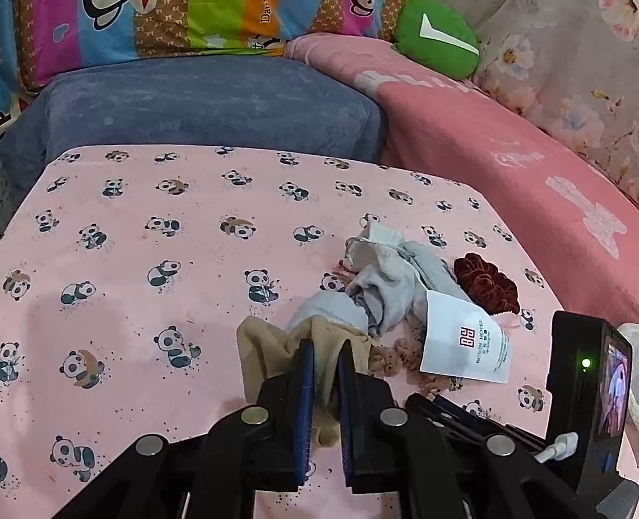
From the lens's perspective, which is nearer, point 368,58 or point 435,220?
point 435,220

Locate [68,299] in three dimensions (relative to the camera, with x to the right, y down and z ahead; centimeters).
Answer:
(-20.5, 3.2, 22.5)

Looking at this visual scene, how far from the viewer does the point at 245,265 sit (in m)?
0.296

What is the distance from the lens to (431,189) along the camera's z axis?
1.602 ft

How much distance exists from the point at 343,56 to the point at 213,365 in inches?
34.35

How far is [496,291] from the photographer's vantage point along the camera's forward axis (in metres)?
0.306

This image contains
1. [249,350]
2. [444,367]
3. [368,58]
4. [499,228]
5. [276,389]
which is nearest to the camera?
[276,389]

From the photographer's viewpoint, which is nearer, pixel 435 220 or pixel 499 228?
pixel 435 220

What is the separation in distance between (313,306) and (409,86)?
2.343 feet

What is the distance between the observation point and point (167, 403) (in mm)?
196

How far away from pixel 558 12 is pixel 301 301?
1250mm

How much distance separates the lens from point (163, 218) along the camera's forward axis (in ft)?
1.035

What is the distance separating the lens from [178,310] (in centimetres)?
24.8

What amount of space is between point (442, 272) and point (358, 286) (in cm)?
9.6

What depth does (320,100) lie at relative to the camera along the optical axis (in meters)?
0.680

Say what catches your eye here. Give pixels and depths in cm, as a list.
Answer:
- white hotel paper (466, 346): 25.1 cm
- panda-print sheet (141, 254): 27.8 cm
- knotted beige stocking (267, 346): 12.4 cm
- dark red scrunchie (483, 279): 31.6 cm
- peach scrunchie (396, 363): 26.0 cm
- pink blanket (545, 164): 66.3 cm

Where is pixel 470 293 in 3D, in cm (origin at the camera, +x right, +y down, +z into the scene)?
(15.1, 3.4, 32.1)

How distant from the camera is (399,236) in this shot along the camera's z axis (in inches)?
12.00
